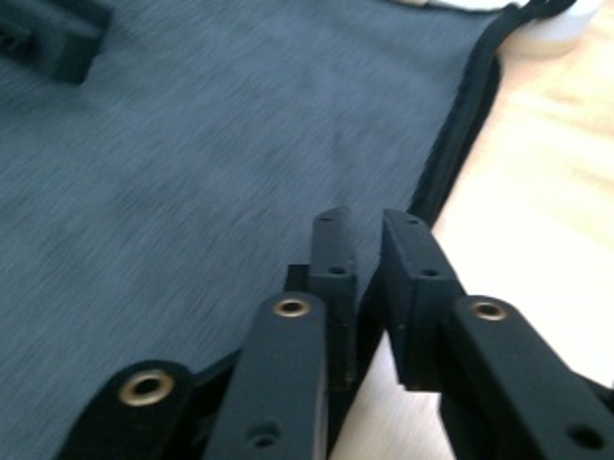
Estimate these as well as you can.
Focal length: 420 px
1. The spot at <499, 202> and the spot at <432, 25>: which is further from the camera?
the spot at <432, 25>
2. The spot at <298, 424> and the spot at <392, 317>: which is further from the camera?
the spot at <392, 317>
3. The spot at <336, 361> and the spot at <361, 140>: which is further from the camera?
the spot at <361, 140>
